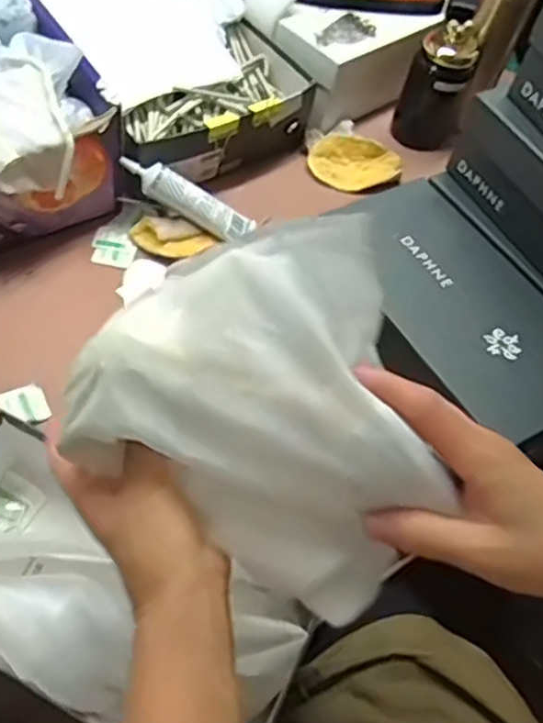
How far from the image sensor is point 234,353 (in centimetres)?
35.2

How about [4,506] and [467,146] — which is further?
[467,146]

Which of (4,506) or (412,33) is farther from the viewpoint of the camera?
(412,33)

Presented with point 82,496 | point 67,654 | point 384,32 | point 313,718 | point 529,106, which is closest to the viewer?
point 82,496

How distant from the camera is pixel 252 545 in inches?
14.12

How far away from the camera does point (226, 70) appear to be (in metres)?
0.829

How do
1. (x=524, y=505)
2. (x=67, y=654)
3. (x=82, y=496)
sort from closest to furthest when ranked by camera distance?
(x=524, y=505) → (x=82, y=496) → (x=67, y=654)

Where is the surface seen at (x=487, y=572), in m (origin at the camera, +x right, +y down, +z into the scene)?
(0.103, 0.102, 0.337)

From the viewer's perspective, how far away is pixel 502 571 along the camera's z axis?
336 millimetres

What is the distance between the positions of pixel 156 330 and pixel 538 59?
18.90 inches

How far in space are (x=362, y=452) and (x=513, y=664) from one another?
26.14 inches

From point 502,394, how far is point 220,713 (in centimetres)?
40.6

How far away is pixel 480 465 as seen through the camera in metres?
0.343

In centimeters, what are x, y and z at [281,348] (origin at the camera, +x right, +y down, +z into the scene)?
(0.5, -0.7, 34.9)

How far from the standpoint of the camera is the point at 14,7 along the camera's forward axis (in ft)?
2.408

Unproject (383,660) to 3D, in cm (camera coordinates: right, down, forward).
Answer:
(9.1, 24.6, 56.9)

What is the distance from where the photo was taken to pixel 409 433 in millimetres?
343

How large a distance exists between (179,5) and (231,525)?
2.512 ft

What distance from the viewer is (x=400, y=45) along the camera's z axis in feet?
2.976

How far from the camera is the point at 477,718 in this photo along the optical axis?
0.529 metres

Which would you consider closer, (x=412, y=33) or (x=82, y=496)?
(x=82, y=496)

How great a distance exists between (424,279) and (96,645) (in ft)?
1.449

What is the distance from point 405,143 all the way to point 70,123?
0.493m
